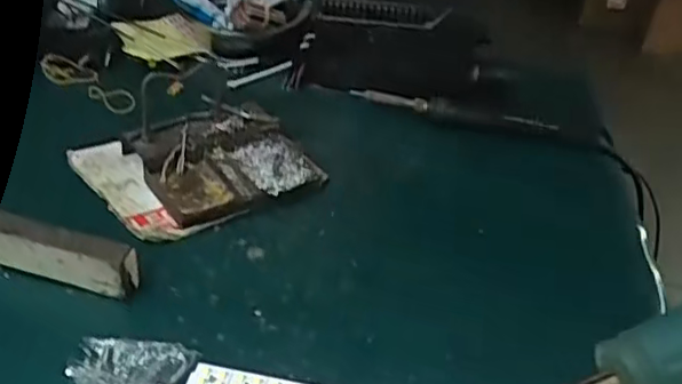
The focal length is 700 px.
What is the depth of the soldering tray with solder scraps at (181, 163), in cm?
50.6
